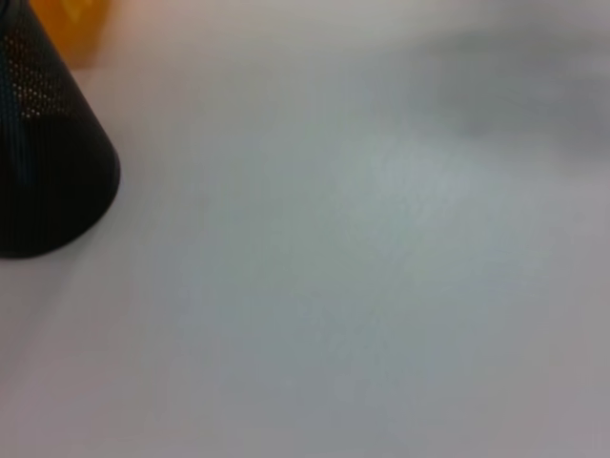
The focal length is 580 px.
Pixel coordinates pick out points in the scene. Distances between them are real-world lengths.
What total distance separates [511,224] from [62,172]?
18.9 cm

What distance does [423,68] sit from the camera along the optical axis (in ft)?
0.979

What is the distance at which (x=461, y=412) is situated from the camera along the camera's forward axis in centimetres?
20.9

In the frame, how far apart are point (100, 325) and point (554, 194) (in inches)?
7.86

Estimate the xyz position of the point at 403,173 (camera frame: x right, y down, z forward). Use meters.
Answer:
(0.048, -0.027, 0.266)

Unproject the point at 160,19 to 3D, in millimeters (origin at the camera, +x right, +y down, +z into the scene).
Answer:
(-80, -123, 340)

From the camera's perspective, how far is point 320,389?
218mm

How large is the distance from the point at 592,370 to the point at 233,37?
9.53 inches

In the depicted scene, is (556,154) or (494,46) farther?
(494,46)

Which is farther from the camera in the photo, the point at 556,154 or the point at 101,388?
the point at 556,154

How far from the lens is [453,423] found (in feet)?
0.680

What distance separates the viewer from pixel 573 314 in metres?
0.223

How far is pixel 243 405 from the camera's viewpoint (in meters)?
0.218

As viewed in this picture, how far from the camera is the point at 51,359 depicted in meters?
0.236

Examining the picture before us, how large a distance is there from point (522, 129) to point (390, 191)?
0.230 feet

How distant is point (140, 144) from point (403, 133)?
5.12 inches

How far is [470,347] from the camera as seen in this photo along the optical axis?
8.69 inches

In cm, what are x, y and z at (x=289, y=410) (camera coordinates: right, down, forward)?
(-0.3, 6.6, 21.6)

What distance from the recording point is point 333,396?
0.217 meters

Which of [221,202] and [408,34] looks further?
[408,34]

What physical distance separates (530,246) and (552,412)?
0.067m

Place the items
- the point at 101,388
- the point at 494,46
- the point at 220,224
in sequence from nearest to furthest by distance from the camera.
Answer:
the point at 101,388 → the point at 220,224 → the point at 494,46

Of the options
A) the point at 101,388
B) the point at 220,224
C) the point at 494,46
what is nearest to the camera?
the point at 101,388
